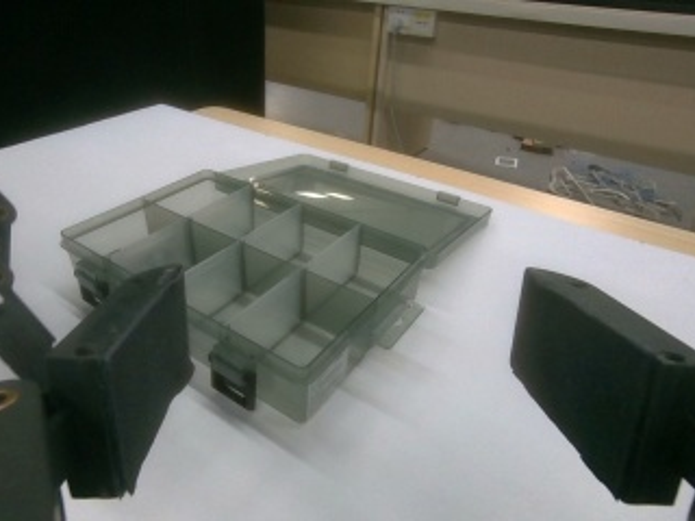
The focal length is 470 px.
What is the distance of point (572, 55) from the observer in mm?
1452

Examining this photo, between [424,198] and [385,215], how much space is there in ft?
0.175

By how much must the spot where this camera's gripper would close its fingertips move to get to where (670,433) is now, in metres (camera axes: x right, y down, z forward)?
(0.047, 0.019, -0.041)

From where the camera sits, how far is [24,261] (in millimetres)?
323

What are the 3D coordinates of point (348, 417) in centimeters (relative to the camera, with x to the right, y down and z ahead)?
(0.0, 7.9, 23.7)

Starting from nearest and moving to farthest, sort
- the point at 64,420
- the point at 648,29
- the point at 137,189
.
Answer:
the point at 64,420 < the point at 137,189 < the point at 648,29

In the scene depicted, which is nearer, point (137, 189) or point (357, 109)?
point (137, 189)

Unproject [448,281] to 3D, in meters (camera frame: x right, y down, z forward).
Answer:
(0.071, 0.015, 0.342)

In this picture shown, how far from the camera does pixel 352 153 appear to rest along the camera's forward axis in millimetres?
584

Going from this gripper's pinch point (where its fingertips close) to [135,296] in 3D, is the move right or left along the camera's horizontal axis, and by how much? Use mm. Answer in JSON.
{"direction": "left", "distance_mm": 35}

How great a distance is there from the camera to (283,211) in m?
0.350

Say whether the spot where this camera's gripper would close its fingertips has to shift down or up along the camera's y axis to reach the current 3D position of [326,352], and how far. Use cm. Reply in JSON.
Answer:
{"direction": "down", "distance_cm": 3.6}

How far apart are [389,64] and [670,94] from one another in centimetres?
85.4

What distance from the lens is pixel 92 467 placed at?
0.063 m

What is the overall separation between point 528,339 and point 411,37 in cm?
173.2

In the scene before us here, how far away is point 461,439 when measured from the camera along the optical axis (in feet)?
0.764

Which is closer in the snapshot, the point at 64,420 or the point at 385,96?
the point at 64,420

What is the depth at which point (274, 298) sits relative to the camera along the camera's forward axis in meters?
0.256

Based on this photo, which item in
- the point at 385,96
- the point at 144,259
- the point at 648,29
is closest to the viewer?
the point at 144,259

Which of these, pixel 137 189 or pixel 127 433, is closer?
pixel 127 433

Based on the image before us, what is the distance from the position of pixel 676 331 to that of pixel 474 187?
254 millimetres

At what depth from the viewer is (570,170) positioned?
7.353 feet

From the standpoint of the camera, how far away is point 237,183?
364 mm

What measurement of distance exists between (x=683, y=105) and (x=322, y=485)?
1614 millimetres

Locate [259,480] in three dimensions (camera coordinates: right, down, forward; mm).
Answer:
(-39, 97, 205)

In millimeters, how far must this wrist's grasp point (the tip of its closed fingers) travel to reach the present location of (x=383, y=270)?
213

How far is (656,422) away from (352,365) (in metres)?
0.194
